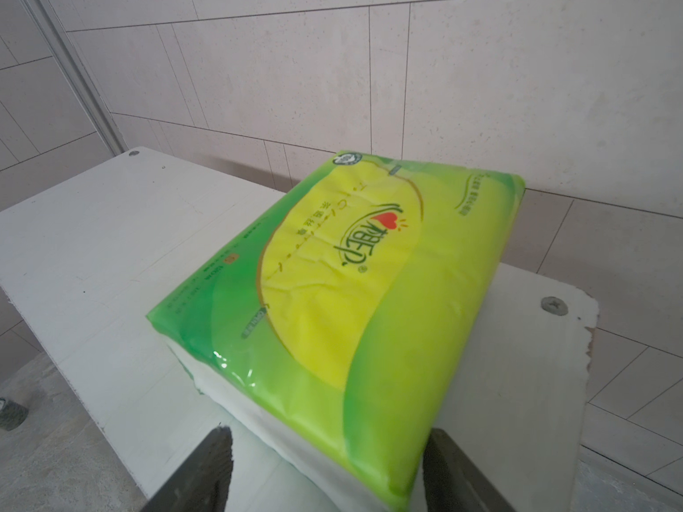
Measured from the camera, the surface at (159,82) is 48.4cm away.
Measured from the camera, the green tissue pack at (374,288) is 10.1cm away.
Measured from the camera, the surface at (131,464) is 12.8cm away.
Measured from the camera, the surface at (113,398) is 15.1cm away.
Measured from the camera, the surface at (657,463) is 37.8cm away.
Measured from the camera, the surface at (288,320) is 9.5cm away.
